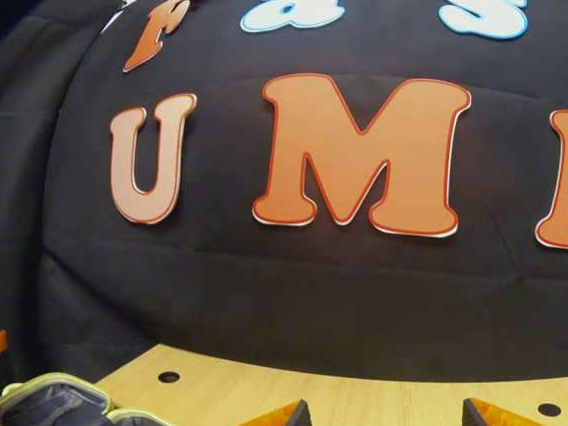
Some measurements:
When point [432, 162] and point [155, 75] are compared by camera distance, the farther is point [155, 75].
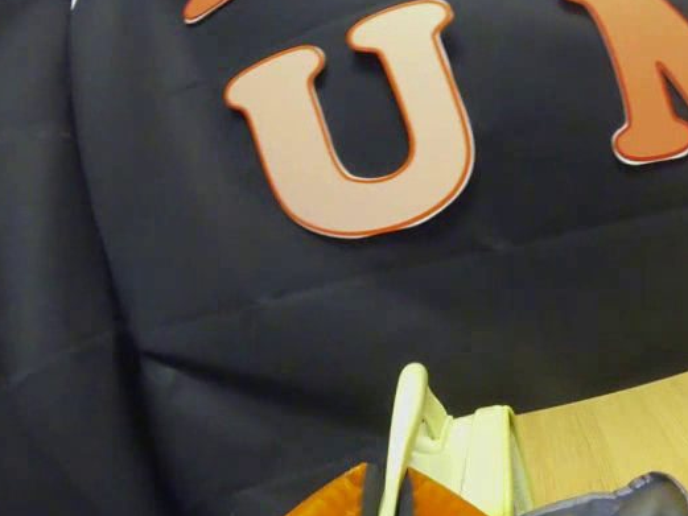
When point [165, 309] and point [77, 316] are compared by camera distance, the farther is point [165, 309].
